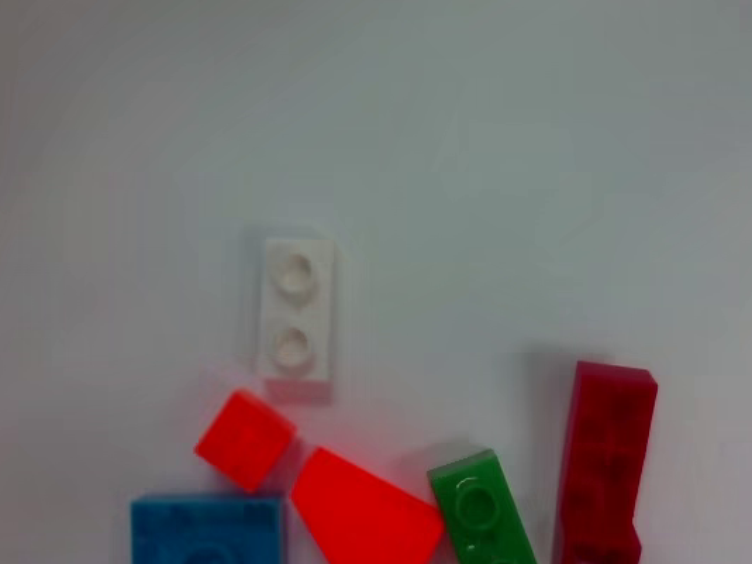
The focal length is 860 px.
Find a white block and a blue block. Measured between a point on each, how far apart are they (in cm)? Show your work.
White block: pixel (296, 281), depth ≈ 18.7 cm
Blue block: pixel (186, 536), depth ≈ 18.3 cm
Offset in the image plane ≈ 5.9 cm
Depth offset = 18.7 - 18.3 = 0.4 cm
Total distance = sqrt(offset in the image plane^2 + depth offset^2) = sqrt(5.9^2 + 0.4^2) = 5.9 cm
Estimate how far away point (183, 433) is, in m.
0.194
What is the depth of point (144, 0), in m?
0.203
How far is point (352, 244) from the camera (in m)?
0.196
